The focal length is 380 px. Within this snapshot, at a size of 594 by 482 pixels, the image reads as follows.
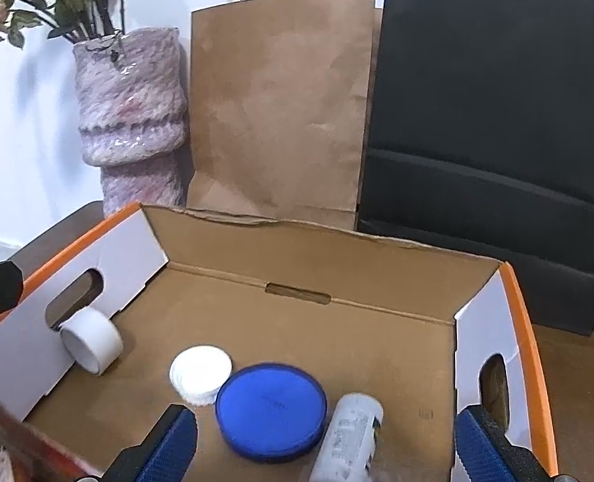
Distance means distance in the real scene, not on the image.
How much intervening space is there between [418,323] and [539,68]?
0.753 ft

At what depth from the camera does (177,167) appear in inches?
17.60

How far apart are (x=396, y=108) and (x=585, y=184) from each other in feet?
0.541

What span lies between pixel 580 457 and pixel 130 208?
41.2 cm

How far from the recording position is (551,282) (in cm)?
27.7

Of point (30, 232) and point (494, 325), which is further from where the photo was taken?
point (30, 232)

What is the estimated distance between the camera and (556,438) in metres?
0.185

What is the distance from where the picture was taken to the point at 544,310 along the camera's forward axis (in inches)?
11.35

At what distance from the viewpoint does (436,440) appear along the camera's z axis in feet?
0.634

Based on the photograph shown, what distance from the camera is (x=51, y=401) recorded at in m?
0.209

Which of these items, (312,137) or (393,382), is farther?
(312,137)

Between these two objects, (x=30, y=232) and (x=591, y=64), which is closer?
(x=591, y=64)

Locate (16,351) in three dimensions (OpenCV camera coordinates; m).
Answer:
(-0.193, 0.064, 0.197)

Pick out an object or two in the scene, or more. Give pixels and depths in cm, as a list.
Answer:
- box (320,331): 28.3 cm

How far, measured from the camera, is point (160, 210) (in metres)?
0.332

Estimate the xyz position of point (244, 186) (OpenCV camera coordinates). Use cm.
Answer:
(-5.6, -5.9, 39.6)

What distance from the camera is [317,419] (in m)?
0.195

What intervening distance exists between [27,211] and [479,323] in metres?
0.837
